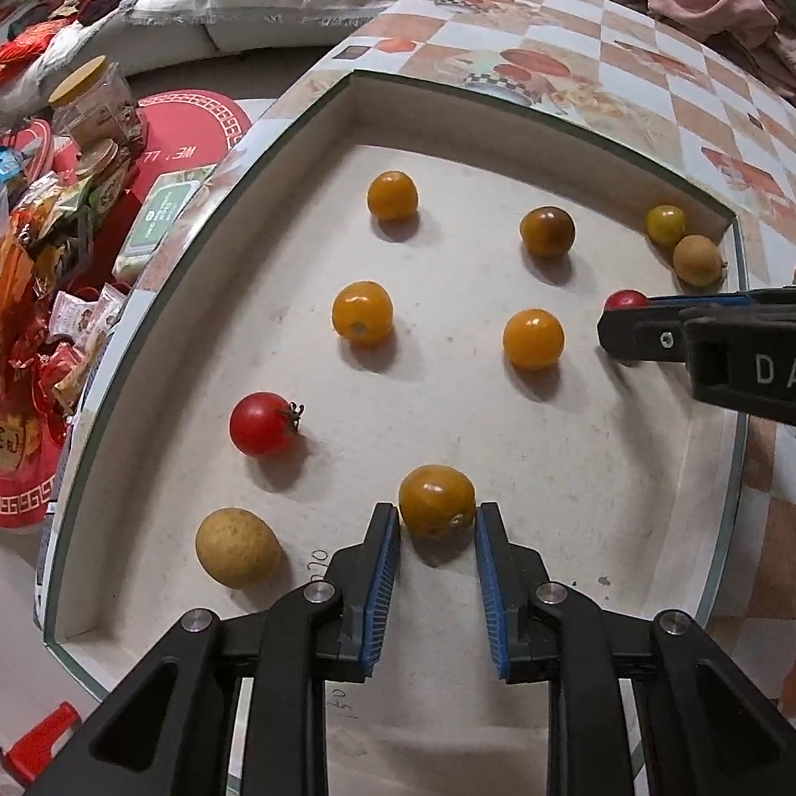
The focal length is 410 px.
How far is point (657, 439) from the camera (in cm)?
14.4
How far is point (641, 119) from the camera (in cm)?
20.4
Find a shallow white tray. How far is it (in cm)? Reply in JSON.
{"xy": [368, 85], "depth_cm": 15.5}
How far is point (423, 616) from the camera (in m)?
0.12
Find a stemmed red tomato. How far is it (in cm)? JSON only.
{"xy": [261, 424], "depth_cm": 11.5}
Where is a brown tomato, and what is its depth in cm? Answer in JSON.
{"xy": [547, 232], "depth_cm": 14.5}
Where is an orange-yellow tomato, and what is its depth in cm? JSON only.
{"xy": [437, 502], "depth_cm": 11.3}
